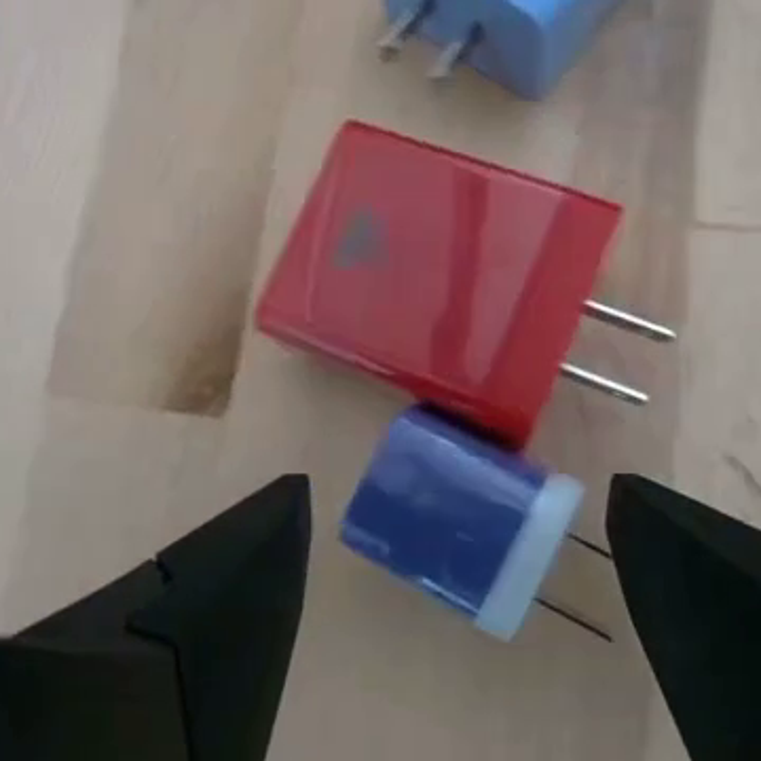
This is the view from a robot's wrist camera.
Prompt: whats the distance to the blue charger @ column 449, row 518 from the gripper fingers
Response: Around 5 mm

